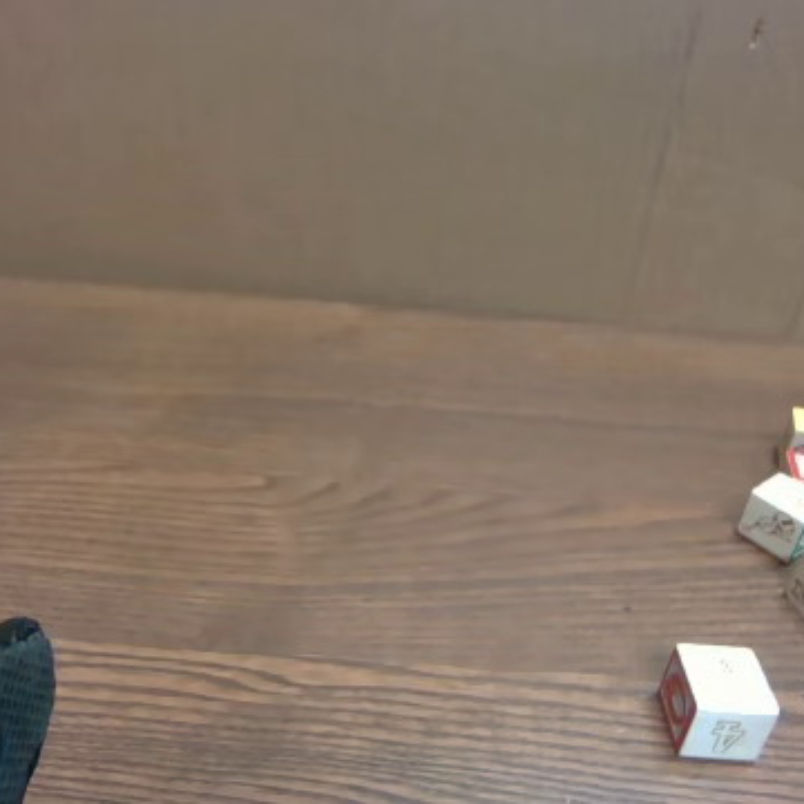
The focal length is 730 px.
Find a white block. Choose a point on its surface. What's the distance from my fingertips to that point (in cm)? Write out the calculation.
Where the fingertips would meet: pixel (414, 660), depth ≈ 9.5 cm
White block: pixel (715, 693), depth ≈ 25.9 cm
Ahead = object depth - fingertip depth = 25.9 - 9.5 = 16.4 cm
Right of the fingertips ≈ 10.6 cm
Down from the fingertips ≈ 7.0 cm
Distance = √(ahead² + right² + down²) = √(16.4² + 10.6² + 7.0²) = 20.7 cm
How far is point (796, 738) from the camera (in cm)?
27.9
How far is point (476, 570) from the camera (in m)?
0.347
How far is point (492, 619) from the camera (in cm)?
32.1
